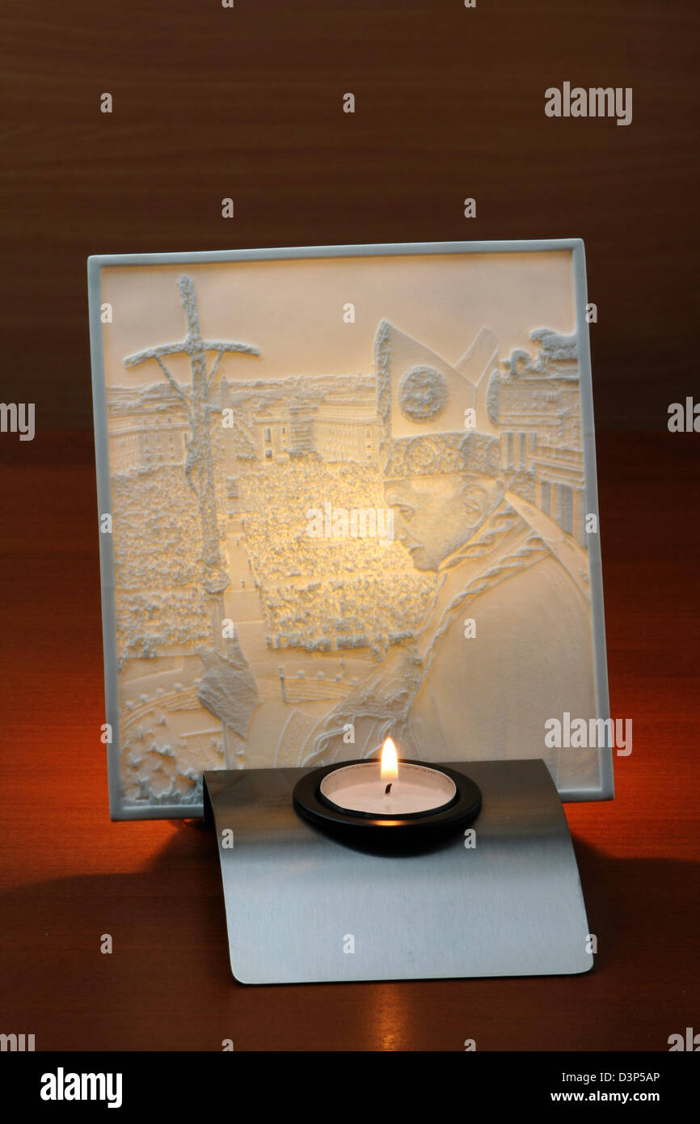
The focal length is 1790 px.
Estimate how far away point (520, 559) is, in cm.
53.8
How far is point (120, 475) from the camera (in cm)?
53.4
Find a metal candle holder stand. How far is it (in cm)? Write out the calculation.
Location: (403, 891)
Edge pixels: (221, 878), (582, 895)
Apparent span = √((582 − 221)² + (895 − 878)²) = 361 px
Real span ≈ 9.6 cm
Distance from the camera = focal length × real span / apparent span = 1790 × 9.6 / 361 = 47.6 cm
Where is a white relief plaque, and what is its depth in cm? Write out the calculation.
Location: (345, 510)
Edge pixels: (345, 250), (350, 758)
Apparent span = √((350 − 345)² + (758 − 250)²) = 508 px
Real span ≈ 15.2 cm
Distance from the camera = focal length × real span / apparent span = 1790 × 15.2 / 508 = 53.6 cm
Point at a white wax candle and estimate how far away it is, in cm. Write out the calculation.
Location: (399, 795)
Edge pixels: (320, 787), (457, 790)
Apparent span = √((457 − 320)² + (790 − 787)²) = 137 px
Real span ≈ 3.8 cm
Distance from the camera = focal length × real span / apparent span = 1790 × 3.8 / 137 = 49.6 cm
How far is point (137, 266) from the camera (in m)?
0.53
